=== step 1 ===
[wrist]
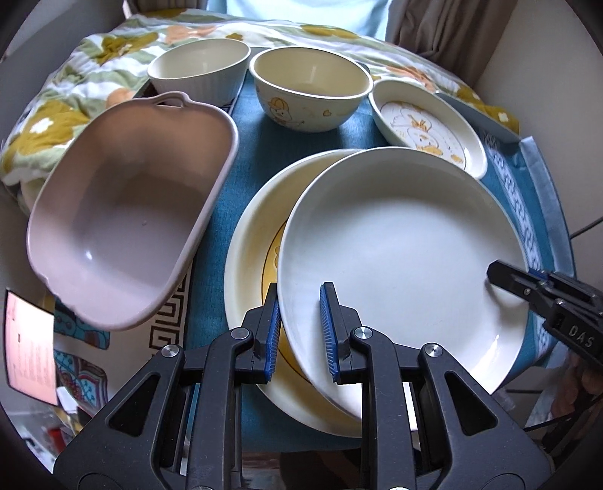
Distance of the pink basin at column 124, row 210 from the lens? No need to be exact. Approximately 15 cm.
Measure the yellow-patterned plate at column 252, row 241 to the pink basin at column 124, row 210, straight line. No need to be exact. Approximately 12 cm.
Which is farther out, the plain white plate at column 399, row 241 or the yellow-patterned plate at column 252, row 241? The plain white plate.
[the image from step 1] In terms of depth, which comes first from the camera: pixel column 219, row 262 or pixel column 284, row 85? Pixel column 219, row 262.
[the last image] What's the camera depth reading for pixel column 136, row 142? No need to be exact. Approximately 14 cm.
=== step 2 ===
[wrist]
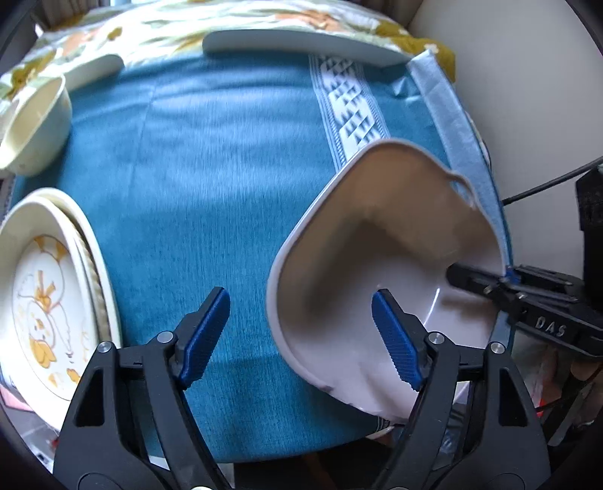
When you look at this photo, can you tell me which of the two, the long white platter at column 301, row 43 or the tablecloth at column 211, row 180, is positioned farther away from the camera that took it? The long white platter.
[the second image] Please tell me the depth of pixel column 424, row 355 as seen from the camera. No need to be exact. Approximately 6 cm.
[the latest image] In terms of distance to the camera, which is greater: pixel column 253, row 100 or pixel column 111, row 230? Pixel column 253, row 100.
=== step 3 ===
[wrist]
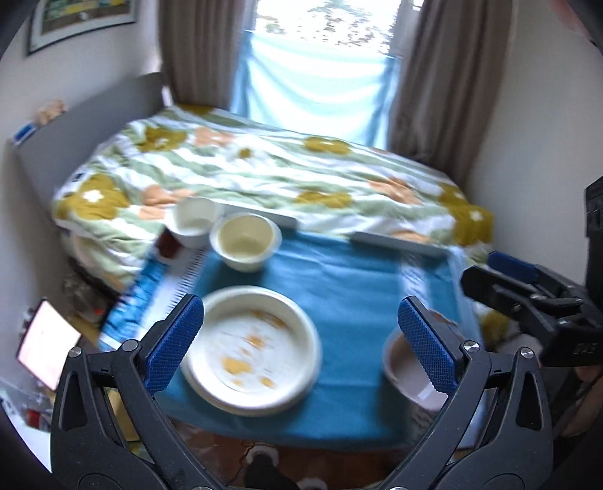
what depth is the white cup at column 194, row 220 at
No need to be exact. Approximately 46 cm.
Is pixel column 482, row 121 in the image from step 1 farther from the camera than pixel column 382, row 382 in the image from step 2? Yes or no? Yes.
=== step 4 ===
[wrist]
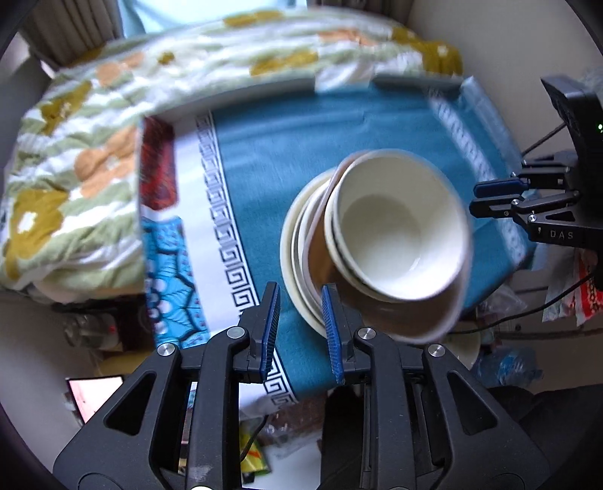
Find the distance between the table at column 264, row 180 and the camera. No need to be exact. Approximately 27 cm.
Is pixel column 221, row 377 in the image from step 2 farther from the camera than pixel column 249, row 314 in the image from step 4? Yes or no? Yes.
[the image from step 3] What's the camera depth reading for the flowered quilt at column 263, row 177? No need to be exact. Approximately 93 cm.
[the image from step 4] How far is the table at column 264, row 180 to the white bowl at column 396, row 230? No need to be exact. Approximately 16 cm.
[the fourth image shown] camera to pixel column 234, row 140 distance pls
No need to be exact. Approximately 28 cm.
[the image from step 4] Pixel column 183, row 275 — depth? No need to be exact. Approximately 23 cm.
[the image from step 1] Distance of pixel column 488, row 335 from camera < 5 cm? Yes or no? No.
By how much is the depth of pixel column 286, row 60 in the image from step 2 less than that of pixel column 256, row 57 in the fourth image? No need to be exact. 39 cm.
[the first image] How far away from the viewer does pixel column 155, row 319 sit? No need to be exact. Approximately 12 cm.
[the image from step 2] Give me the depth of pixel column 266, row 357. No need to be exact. Approximately 14 cm.
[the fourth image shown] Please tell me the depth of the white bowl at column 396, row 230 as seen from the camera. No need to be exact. Approximately 20 cm.
